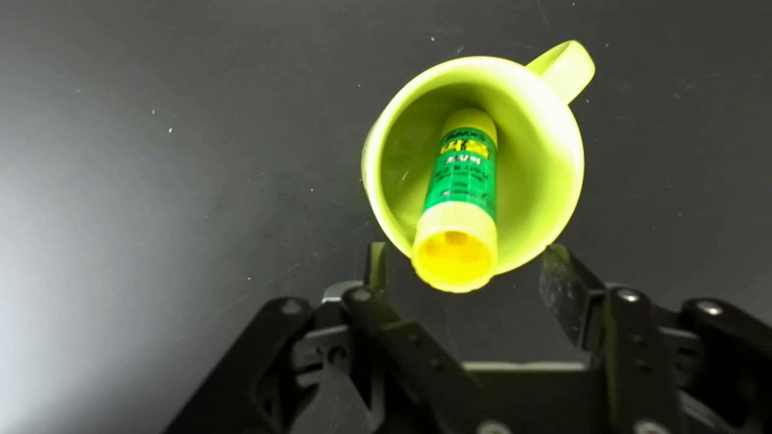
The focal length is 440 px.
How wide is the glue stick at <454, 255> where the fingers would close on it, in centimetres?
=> 2.8 cm.
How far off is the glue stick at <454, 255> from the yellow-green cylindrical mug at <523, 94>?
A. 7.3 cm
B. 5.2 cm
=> A
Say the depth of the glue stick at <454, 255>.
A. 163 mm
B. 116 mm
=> A
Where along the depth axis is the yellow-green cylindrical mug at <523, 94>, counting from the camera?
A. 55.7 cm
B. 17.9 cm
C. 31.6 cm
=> B
